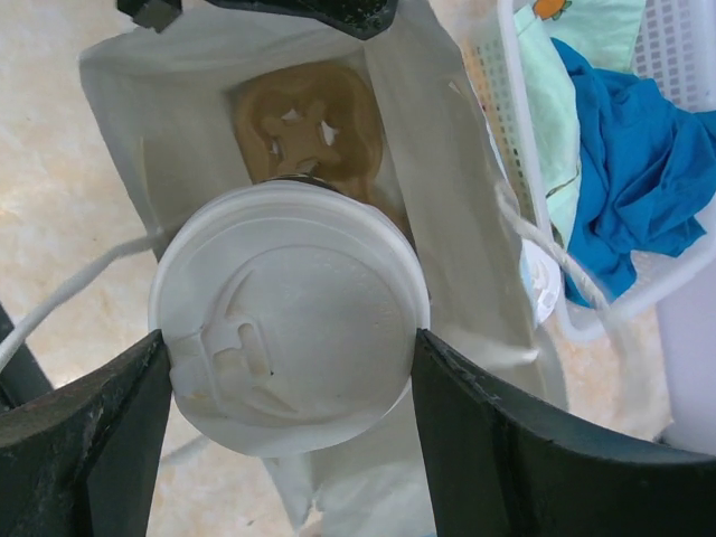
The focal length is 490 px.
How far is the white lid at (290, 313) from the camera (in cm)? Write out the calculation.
True size ~ 8.2 cm
Opposite edges: (247, 188), (336, 443)
Size in pixels = sqrt((336 - 247)**2 + (443 - 188)**2) = 270 px
Distance = focal length * true size / size in pixels = 490 * 8.2 / 270 = 14.9 cm
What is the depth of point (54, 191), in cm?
36.4
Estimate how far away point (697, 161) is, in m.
0.48
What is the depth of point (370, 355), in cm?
14.3
